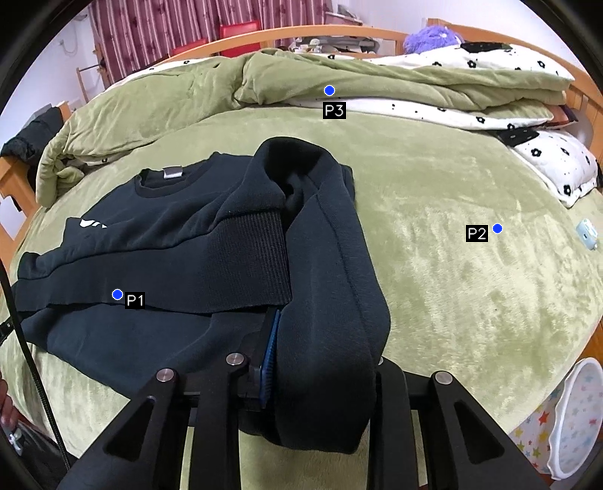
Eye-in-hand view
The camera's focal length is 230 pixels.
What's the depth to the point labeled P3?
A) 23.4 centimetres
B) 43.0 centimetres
B
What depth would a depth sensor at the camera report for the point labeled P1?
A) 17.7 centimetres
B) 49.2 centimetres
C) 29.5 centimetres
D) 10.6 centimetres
A
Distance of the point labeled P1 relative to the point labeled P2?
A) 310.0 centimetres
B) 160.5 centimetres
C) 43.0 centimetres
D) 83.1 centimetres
C
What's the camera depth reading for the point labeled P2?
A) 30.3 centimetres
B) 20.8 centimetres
B
